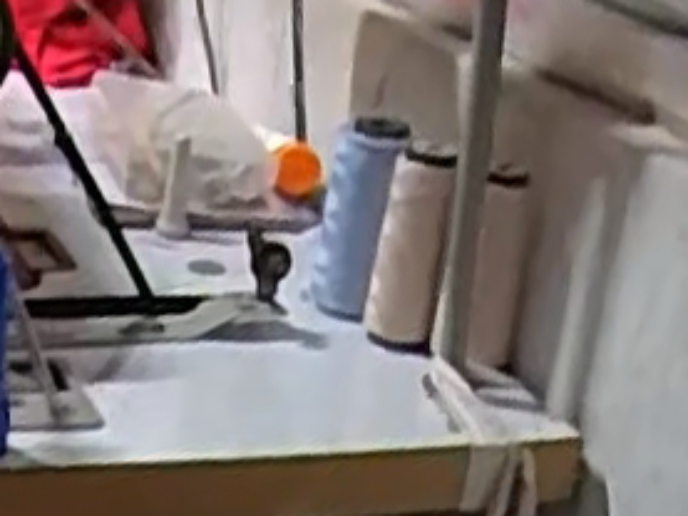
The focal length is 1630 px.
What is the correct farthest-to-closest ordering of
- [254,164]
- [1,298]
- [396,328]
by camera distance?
[254,164]
[396,328]
[1,298]

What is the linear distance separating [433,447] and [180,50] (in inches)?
33.52

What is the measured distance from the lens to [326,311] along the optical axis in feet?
3.244

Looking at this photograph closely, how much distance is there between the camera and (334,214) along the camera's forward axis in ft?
3.217

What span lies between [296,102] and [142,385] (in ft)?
1.817

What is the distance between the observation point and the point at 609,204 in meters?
0.866

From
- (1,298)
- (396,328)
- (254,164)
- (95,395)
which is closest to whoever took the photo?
(1,298)

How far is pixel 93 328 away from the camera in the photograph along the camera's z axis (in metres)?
0.895

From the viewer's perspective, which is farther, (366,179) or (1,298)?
(366,179)

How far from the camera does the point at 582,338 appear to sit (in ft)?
2.911

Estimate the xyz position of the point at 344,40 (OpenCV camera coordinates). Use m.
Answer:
(0.000, -0.158, 1.190)

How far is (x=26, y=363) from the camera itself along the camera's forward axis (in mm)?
838

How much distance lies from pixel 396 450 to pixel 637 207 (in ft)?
0.571

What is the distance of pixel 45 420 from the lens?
785mm

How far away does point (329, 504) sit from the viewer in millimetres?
823

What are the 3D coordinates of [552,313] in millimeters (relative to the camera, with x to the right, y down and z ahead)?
(113, 31, 905)

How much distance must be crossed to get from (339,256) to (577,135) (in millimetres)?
165

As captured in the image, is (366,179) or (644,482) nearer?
(644,482)

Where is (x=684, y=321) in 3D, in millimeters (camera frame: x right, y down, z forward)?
(165, 31, 813)

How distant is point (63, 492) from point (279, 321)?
0.218m

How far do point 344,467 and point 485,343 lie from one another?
0.136 m

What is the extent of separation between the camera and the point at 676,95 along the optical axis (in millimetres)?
919
